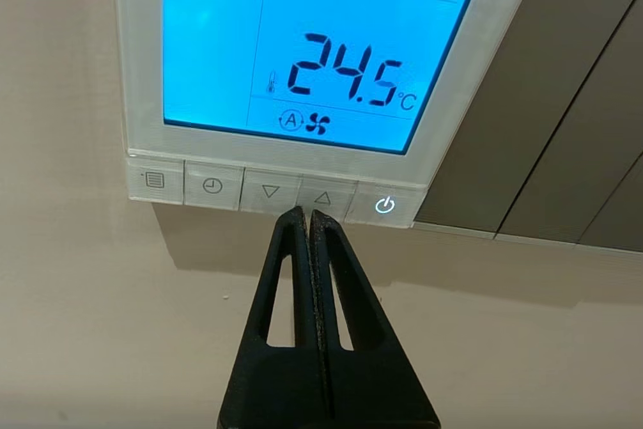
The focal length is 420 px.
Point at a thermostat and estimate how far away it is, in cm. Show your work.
Position in the image: (296, 98)
Endpoints: (125, 113), (463, 113)
Size in the image = 463 − 125 = 338 px
Actual size ≈ 8.6 cm
Distance = focal length × actual size / size in the image = 420 × 8.6 / 338 = 10.7 cm
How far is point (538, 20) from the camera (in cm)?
9.6
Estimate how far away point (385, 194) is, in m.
0.121
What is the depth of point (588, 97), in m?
0.108
